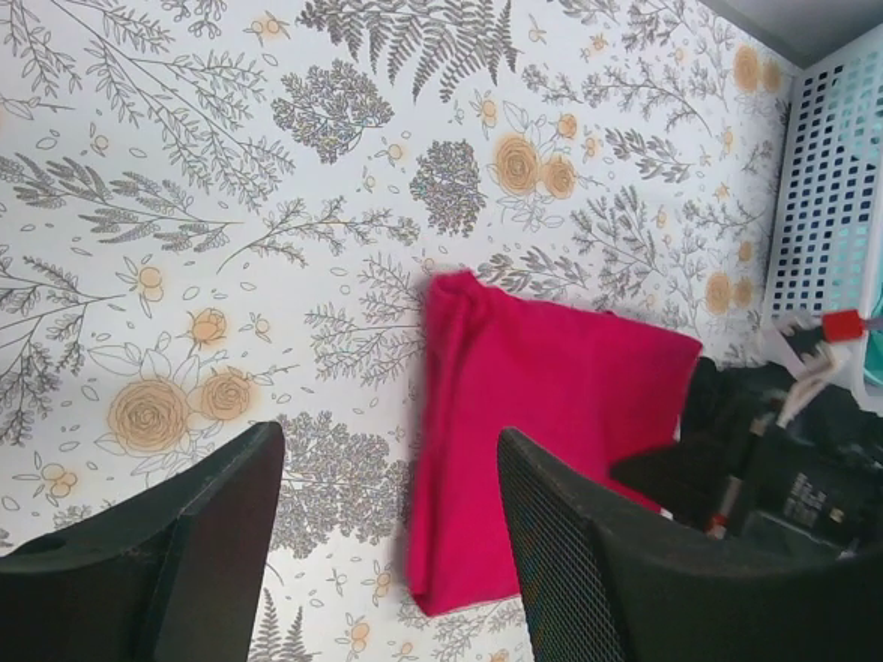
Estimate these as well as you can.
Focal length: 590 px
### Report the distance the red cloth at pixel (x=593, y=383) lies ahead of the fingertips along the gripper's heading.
19.7 centimeters

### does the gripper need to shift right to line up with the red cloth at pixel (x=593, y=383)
Yes

